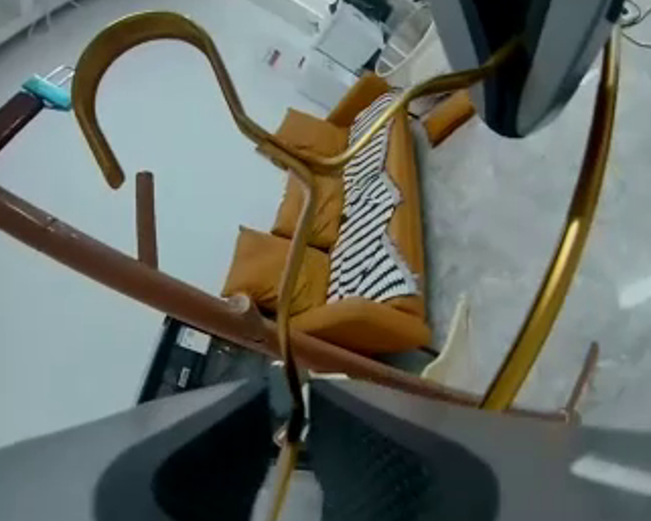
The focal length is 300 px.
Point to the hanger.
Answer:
[157, 31]

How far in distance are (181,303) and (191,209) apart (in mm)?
1400

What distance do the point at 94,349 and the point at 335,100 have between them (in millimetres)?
2455

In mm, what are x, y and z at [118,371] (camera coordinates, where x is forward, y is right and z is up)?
(1051, -824, -478)

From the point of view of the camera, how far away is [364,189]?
1.61 metres

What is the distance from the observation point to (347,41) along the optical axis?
108.95 inches

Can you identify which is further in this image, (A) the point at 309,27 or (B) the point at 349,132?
(A) the point at 309,27

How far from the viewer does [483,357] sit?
1124mm

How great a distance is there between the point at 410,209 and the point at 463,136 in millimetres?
654

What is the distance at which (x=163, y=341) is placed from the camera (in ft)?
2.92

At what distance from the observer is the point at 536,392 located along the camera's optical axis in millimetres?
886

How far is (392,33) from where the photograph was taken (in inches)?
117.22

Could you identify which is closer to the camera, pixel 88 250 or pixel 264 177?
pixel 88 250

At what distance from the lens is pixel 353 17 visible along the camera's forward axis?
8.980ft

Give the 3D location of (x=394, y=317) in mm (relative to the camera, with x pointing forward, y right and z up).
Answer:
(1117, 251, -207)

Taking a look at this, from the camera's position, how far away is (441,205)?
62.13 inches

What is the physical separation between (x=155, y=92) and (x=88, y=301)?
1367 mm

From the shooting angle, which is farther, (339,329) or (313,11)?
(313,11)
